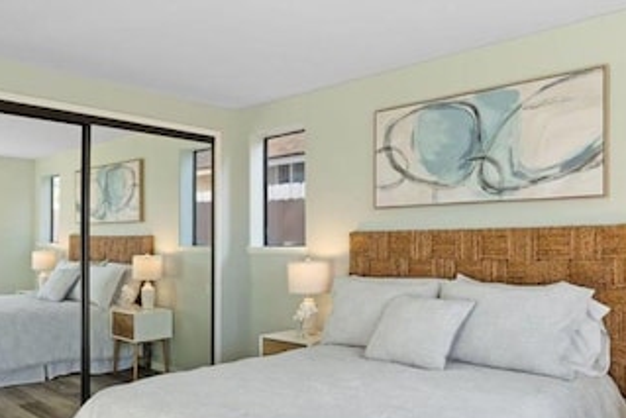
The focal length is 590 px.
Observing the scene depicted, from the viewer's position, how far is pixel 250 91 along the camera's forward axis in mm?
4306

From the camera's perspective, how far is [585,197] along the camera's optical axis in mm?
3196

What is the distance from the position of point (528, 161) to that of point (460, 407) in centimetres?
164

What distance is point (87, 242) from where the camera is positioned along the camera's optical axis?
147 inches

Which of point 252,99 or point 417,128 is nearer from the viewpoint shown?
point 417,128

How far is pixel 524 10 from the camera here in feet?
10.1

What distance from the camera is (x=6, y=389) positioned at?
137 inches

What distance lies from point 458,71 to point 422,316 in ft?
4.98

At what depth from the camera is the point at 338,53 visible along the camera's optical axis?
3562 mm

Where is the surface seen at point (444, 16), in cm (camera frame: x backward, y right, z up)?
(-308, 60, 92)

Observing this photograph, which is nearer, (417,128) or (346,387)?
(346,387)

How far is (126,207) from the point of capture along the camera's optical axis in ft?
13.1

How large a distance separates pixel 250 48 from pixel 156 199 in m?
1.44

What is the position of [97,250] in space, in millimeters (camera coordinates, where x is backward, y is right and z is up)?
(-3775, -1470, -279)

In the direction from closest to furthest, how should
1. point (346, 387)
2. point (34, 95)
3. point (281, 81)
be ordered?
1. point (346, 387)
2. point (34, 95)
3. point (281, 81)

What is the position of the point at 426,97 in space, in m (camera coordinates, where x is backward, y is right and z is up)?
(-3.76, 0.65, 0.66)

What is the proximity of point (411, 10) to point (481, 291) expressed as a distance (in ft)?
4.64

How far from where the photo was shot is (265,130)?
4707mm

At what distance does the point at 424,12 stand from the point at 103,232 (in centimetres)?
236

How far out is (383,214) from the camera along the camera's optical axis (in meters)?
3.92

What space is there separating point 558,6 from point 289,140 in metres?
2.11

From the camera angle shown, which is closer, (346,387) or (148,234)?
(346,387)

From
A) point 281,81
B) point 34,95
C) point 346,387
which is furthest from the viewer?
point 281,81
